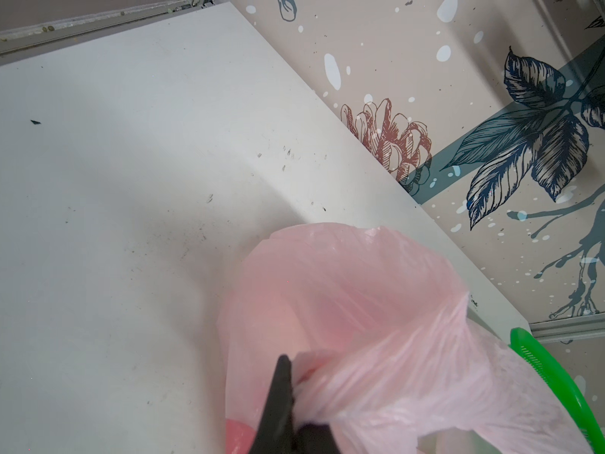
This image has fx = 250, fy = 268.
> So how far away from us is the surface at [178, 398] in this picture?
184 millimeters
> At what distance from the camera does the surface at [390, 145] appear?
588 millimeters
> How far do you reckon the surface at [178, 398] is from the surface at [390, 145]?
577 millimeters
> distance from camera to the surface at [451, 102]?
510 millimeters
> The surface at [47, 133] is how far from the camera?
195 millimeters
